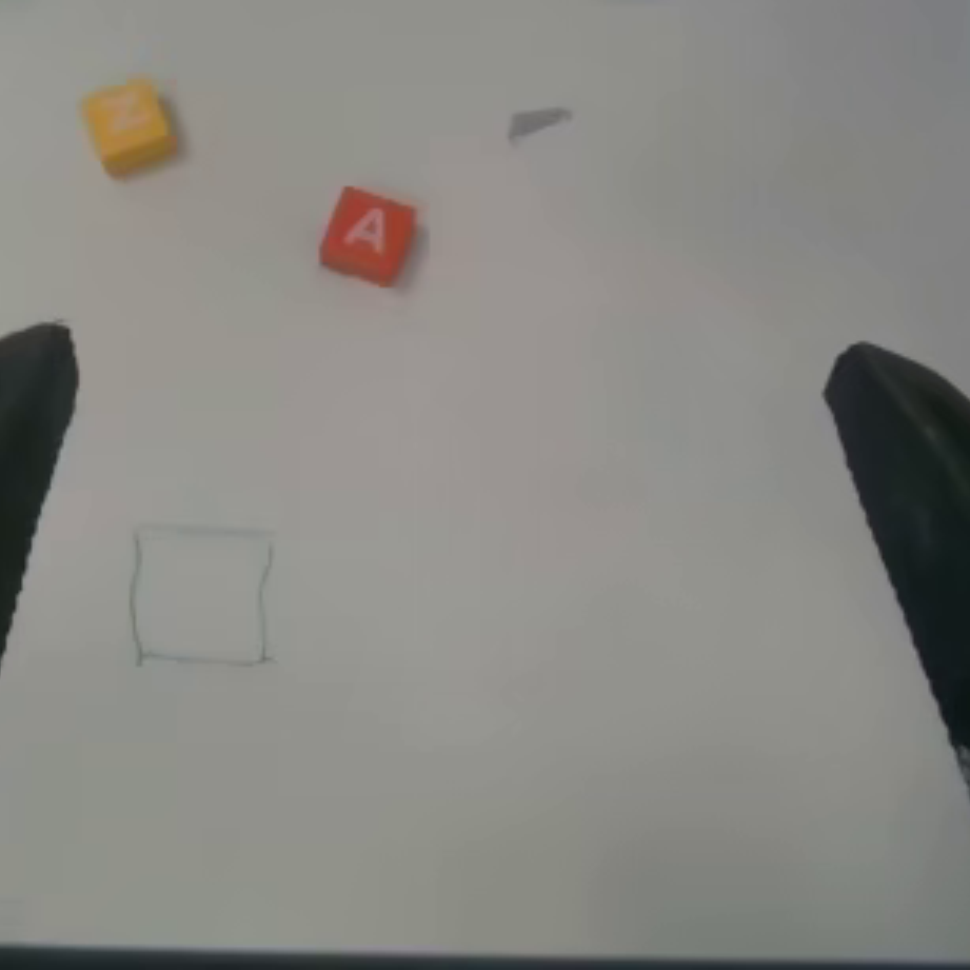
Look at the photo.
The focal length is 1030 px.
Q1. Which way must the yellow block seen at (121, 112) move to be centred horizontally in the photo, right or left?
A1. right

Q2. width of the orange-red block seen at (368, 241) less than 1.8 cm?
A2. no

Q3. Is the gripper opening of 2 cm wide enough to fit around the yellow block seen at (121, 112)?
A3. no

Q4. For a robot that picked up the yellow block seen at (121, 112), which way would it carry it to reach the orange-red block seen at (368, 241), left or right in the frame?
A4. right

